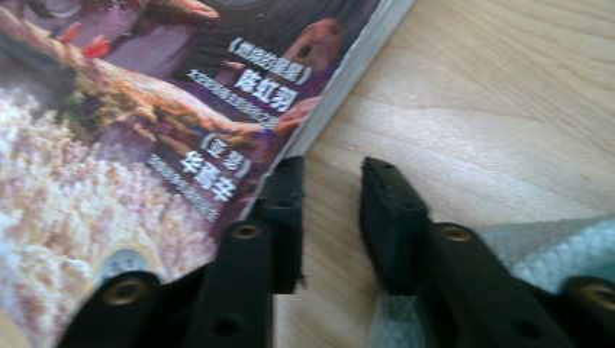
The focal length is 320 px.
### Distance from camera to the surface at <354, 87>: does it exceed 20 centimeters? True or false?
false

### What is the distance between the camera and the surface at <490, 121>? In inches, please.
4.4 inches

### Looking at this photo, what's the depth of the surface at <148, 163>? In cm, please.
9.8 centimeters

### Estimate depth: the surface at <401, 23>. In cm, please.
12.2 centimeters

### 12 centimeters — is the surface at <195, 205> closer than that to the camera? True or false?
true

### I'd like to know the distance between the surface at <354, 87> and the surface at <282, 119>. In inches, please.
1.6 inches

